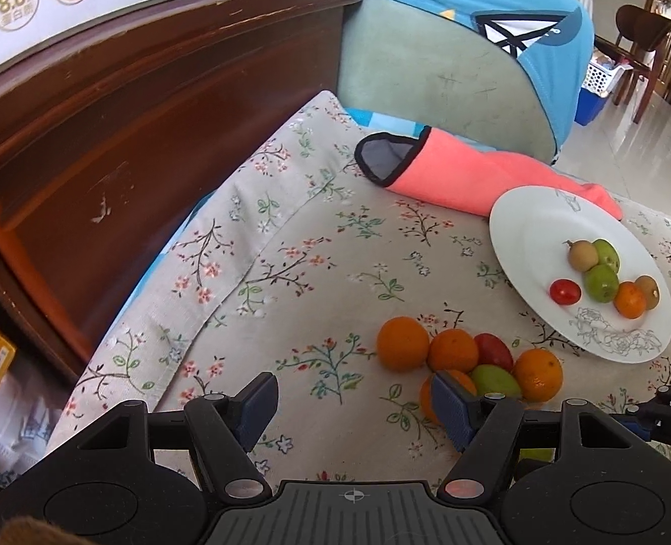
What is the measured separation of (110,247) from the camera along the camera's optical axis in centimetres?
20.4

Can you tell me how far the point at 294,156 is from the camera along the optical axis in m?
0.326

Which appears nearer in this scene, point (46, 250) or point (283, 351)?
point (46, 250)

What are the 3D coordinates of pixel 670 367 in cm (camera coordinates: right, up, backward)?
(28.2, -7.7, -21.6)

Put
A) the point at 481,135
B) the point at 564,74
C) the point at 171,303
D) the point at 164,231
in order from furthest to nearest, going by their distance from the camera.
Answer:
the point at 481,135, the point at 564,74, the point at 164,231, the point at 171,303

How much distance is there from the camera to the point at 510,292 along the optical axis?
0.867 ft

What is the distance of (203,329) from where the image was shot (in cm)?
23.3

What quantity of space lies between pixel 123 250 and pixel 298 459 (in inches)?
6.56

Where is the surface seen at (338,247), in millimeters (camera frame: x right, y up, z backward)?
(2, 19, -286)

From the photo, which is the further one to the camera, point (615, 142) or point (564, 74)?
point (615, 142)

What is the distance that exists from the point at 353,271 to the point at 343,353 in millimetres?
67

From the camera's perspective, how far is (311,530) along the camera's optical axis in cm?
4.8

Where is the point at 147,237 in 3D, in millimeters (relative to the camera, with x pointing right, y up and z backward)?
(-128, 24, -234)

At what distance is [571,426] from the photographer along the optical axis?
70 millimetres

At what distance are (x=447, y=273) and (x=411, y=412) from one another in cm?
11.5

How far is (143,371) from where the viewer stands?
18.7 centimetres

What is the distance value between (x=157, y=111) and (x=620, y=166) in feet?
5.581

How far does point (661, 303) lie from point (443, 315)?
22.7 centimetres

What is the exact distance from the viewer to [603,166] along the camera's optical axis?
1.178 m

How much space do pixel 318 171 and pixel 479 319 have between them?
0.195 meters

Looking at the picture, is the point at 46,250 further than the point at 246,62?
No

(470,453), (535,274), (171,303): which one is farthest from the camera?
(535,274)

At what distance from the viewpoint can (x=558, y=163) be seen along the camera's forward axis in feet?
3.695
